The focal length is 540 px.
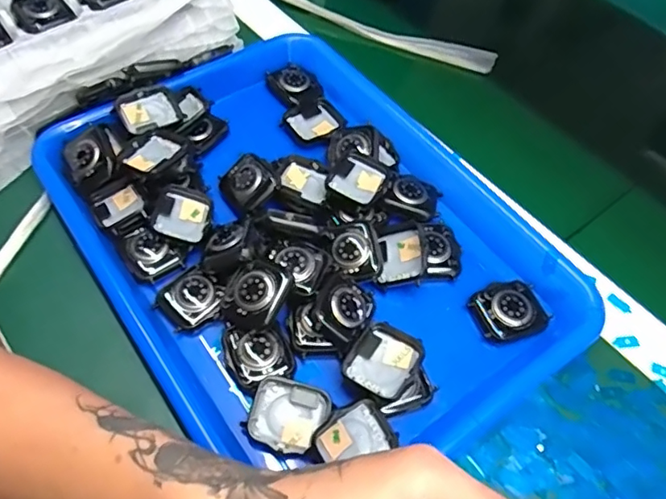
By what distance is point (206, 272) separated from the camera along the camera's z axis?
336mm

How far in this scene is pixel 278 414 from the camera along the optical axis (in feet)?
1.006

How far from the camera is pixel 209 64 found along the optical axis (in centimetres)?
42.7

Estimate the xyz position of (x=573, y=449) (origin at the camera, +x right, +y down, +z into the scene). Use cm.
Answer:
(13.6, 11.4, 31.6)

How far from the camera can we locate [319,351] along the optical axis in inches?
12.87

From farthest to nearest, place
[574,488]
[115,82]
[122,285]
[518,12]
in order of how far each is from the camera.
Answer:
[518,12], [115,82], [122,285], [574,488]

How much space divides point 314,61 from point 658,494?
1.260ft

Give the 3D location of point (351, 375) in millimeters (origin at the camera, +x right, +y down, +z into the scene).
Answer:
(10, 72, 309)

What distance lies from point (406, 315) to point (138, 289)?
172 millimetres

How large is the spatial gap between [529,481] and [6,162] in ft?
1.319

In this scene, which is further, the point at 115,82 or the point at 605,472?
the point at 115,82

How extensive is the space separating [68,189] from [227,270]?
13.1 cm

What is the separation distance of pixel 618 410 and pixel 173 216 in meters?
0.304

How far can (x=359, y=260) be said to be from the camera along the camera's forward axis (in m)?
0.351

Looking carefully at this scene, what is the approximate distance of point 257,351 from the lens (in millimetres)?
318

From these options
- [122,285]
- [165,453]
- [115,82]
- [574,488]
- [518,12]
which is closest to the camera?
[165,453]

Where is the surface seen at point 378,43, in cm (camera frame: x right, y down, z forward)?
(4.4, -19.9, 52.5)

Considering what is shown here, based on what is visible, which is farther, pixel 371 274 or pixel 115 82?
pixel 115 82

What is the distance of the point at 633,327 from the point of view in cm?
36.6

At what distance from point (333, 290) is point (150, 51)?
247 millimetres

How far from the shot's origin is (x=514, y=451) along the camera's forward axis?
0.313 metres

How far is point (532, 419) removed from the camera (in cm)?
32.1

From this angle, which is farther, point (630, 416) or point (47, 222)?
point (47, 222)
